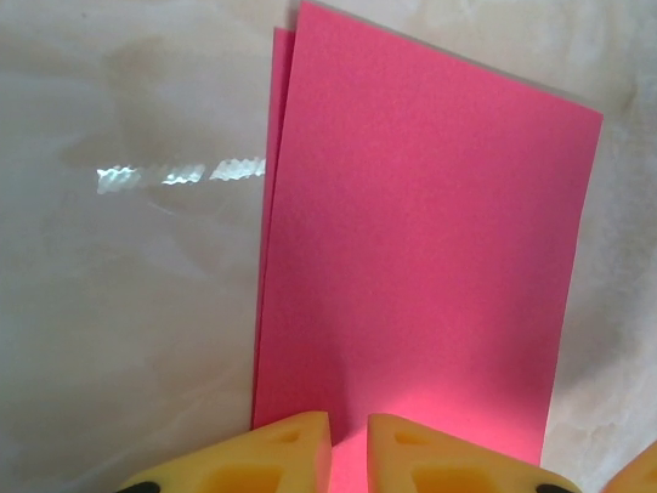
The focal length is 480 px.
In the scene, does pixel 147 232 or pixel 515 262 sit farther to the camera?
pixel 515 262

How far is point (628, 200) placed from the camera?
0.15 meters

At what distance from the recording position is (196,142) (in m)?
0.07

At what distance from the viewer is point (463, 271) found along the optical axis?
107 millimetres

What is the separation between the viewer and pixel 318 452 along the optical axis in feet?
0.24

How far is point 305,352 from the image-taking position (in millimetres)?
87

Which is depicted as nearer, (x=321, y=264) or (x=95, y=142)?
(x=95, y=142)

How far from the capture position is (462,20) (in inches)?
3.69

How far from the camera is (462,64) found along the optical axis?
0.10 metres

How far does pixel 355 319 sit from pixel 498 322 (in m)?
0.05

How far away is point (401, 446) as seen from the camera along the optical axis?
0.240 ft

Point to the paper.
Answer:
(424, 233)

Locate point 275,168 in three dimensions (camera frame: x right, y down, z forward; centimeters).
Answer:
(-0.8, -1.2, 7.7)

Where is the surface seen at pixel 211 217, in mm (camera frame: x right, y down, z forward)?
(-18, -4, 73)

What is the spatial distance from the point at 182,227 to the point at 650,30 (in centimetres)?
14.5

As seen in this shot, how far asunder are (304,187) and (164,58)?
2.8 centimetres

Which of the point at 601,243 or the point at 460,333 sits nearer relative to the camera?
the point at 460,333

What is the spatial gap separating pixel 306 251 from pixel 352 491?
0.179 ft
